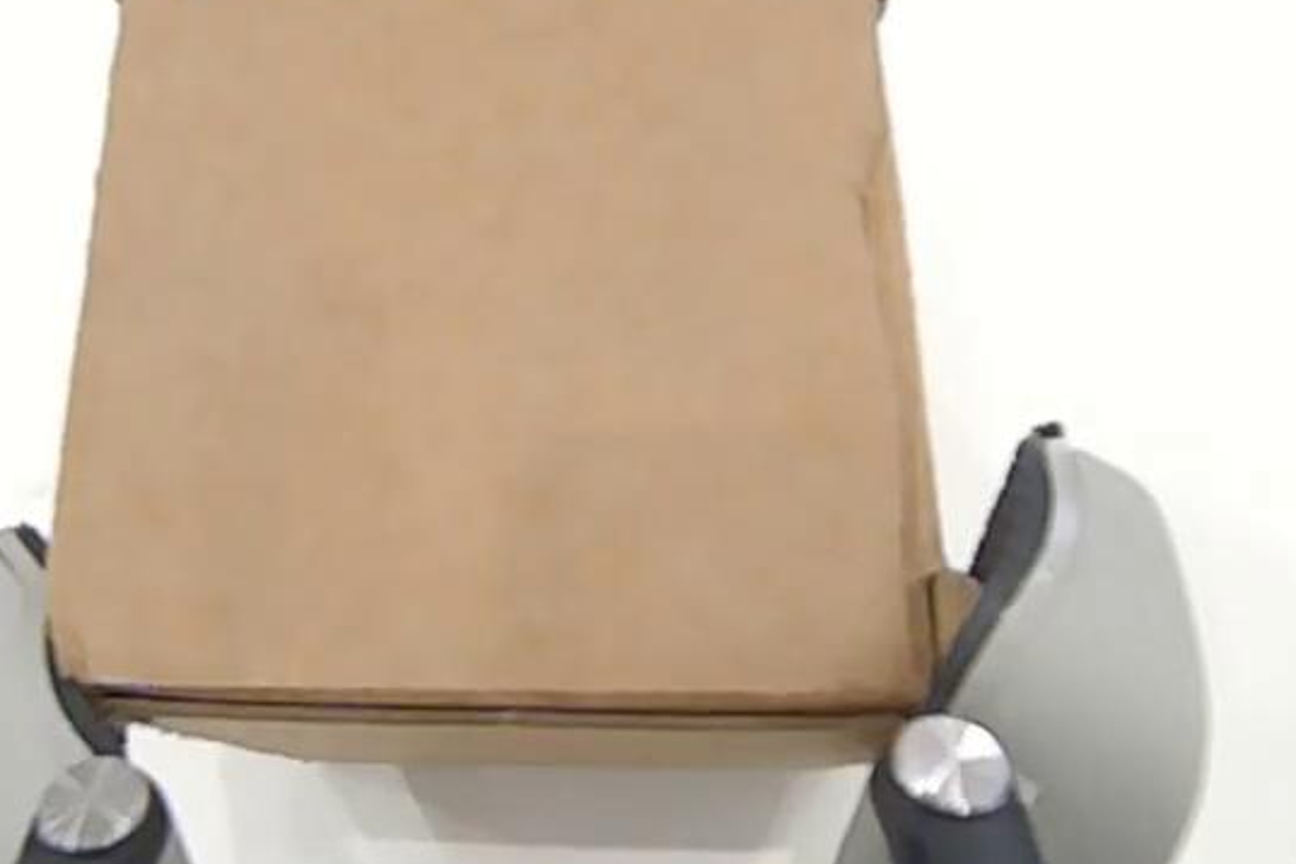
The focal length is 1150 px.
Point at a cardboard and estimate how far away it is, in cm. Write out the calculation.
Location: (503, 411)
Endpoints: (76, 368), (912, 330)
Size in pixels = sqrt((912 - 76)^2 + (368 - 330)^2) = 837 px
Physical size ≈ 7.7 cm
Depth = focal length * physical size / size in pixels = 1150 * 7.7 / 837 = 10.6 cm
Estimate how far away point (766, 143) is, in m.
0.105
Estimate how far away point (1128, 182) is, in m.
0.191
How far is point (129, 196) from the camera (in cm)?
11.2
